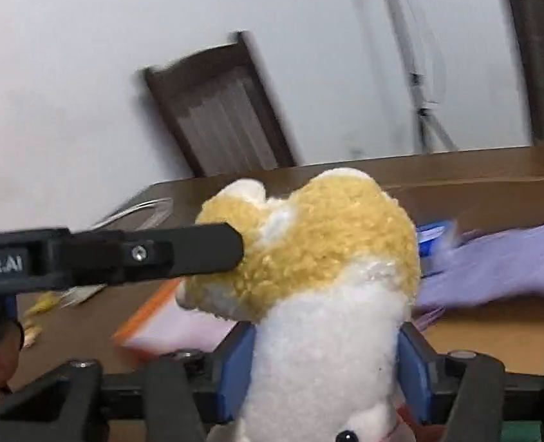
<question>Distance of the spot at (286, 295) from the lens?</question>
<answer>13.9 cm</answer>
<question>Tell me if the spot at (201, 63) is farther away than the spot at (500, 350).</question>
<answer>Yes</answer>
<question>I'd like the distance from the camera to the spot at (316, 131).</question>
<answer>156.7 cm</answer>
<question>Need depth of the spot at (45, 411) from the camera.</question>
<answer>8.0 cm</answer>
